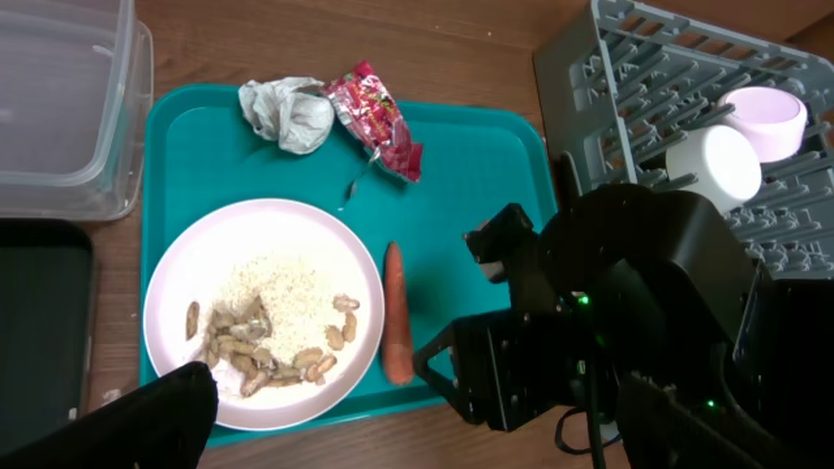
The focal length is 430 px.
Query: What is the depth gap between the gripper fingertips and the white tissue, along the approach direction only (m)?
Result: Still 0.297 meters.
Query: Is the plate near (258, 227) less than 0.1 meters from where the fingers end?
Result: no
Query: Give the two-axis move, ignoring depth, that centers the gripper on the white tissue. (Unit: m)
Result: About 0.110 meters to the left and 0.006 meters up.
Query: Is the teal tray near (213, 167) located on the left relative to the gripper in this image?
Result: yes
